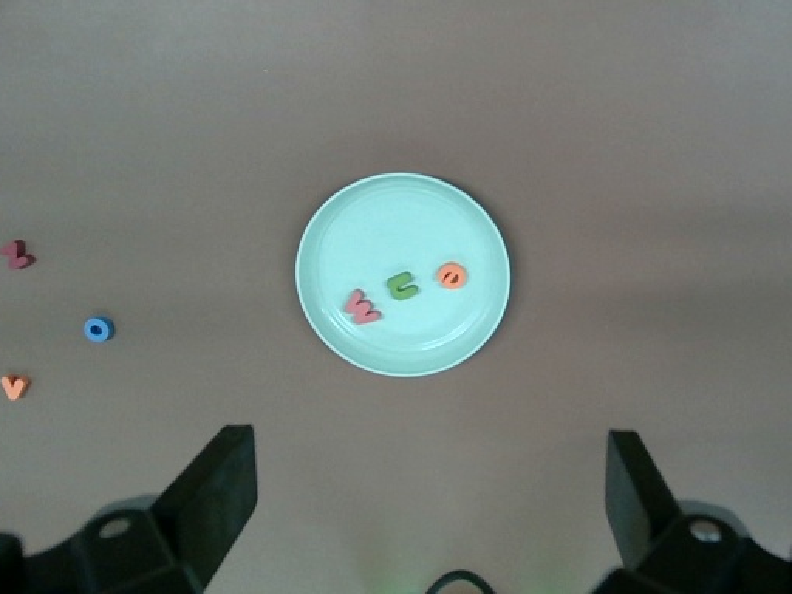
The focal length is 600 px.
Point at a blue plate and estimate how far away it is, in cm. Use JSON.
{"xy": [390, 226], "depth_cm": 56.4}
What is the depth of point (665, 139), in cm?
54.7
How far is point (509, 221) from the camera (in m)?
0.567
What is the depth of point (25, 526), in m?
0.654
